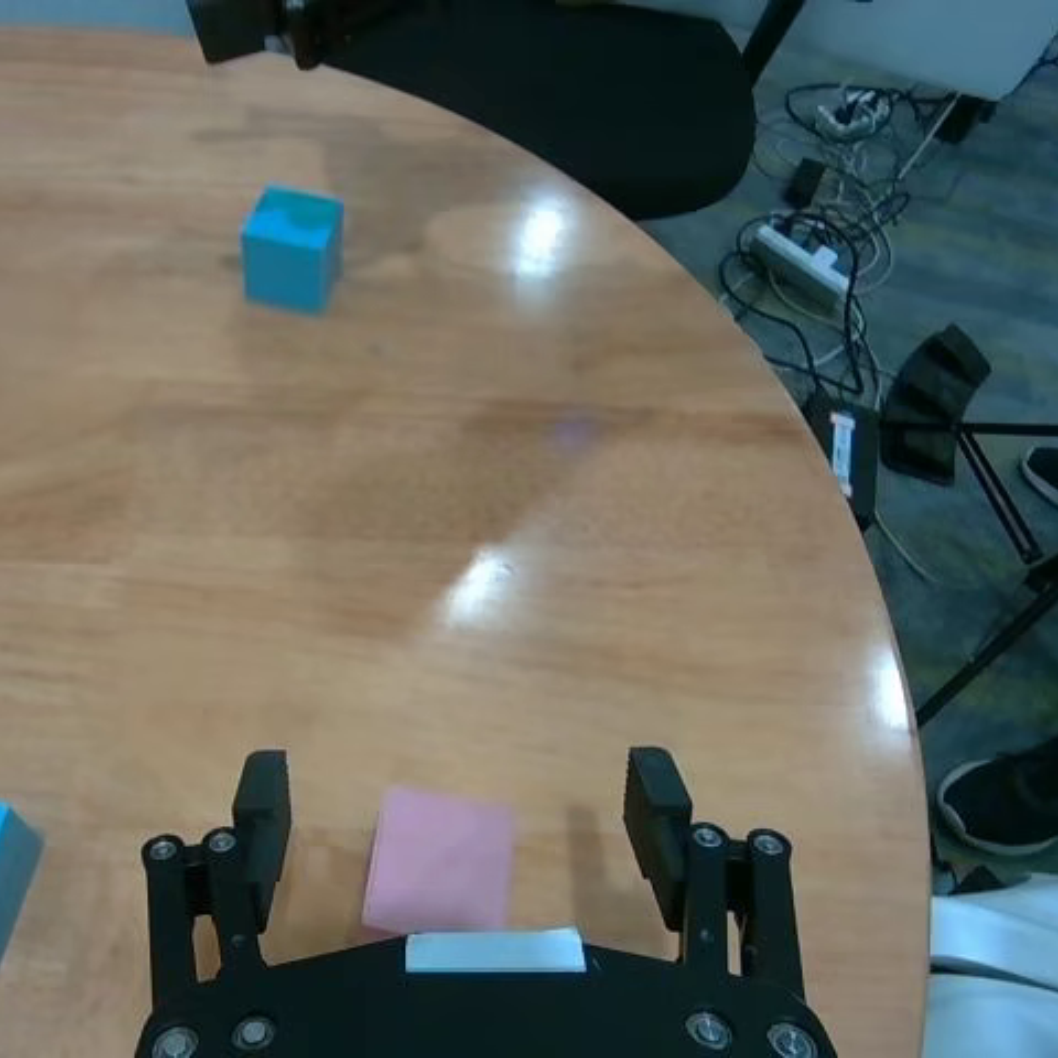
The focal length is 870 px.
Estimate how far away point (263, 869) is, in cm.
14.3
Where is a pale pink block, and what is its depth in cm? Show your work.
Location: (441, 860)
Edges: (373, 856), (511, 876)
Size in pixels = √((511 - 373)² + (876 - 856)²) = 139 px
True size ≈ 3.0 cm
Distance from the camera = focal length · true size / size in pixels = 870 · 3.0 / 139 = 18.8 cm
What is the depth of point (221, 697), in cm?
23.5
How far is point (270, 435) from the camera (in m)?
0.288
